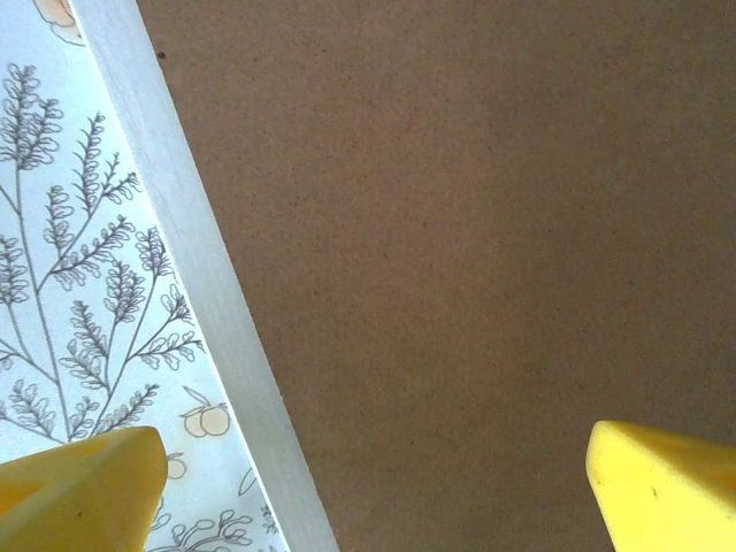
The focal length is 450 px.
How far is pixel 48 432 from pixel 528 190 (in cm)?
15.2

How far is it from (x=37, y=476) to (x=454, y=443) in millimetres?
93

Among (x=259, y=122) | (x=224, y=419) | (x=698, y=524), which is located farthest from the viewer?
(x=224, y=419)

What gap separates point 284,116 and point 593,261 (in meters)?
0.087

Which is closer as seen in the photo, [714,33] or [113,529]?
[113,529]

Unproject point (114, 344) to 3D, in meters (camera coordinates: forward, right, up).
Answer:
(0.127, -0.073, -0.020)

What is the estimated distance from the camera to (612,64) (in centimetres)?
11.2

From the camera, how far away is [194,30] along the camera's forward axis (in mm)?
100

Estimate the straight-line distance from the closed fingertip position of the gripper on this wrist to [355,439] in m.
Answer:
0.028

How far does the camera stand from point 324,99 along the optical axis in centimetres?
10.6

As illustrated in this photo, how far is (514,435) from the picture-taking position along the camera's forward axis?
0.124 metres

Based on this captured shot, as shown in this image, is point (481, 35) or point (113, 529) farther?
point (481, 35)

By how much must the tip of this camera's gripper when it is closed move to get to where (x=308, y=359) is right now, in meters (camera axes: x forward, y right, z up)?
(0.022, -0.017, 0.014)

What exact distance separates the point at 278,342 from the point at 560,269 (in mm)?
76

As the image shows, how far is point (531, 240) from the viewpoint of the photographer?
0.116m

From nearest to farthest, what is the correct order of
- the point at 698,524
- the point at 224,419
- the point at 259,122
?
the point at 698,524, the point at 259,122, the point at 224,419

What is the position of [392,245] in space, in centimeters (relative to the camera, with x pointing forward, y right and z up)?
(11.2, 0.5, 0.8)

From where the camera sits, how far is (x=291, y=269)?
11.1 cm

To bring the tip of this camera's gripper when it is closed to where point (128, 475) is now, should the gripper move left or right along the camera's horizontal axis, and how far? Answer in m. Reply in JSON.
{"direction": "left", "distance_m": 0.045}

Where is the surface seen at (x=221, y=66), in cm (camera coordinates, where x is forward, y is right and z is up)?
(10.2, -3.4, 4.8)

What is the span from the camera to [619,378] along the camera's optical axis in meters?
0.124

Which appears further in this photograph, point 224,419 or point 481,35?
point 224,419

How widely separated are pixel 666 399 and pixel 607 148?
7.3 cm

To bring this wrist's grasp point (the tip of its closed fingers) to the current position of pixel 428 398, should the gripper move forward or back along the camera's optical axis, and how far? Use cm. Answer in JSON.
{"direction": "forward", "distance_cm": 2.6}

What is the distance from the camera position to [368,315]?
11.4 cm

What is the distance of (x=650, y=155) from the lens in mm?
116

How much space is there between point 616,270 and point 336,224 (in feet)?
0.249
